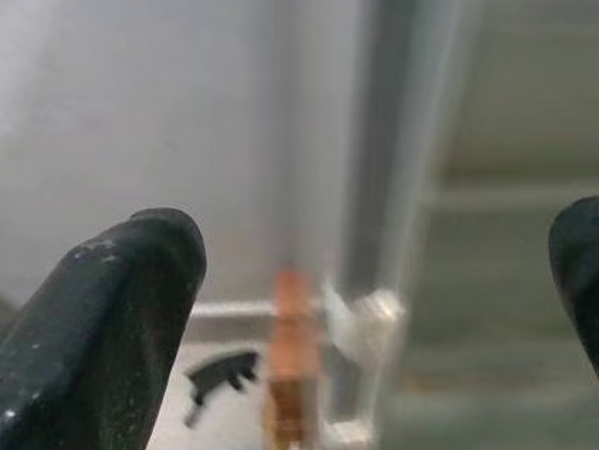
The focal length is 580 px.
closer one (the point at (568, 303), the point at (364, 267)):
The point at (568, 303)
nearest pick (the point at (592, 284), the point at (283, 347)):
The point at (592, 284)
line length the point at (195, 280) to the point at (351, 202):
5.4 inches
distance the point at (592, 284) to the point at (283, 347):
28.1 inches
closest to lens, the point at (131, 4) or the point at (195, 280):
The point at (195, 280)
viewer distance to the point at (351, 202):
9.0 inches
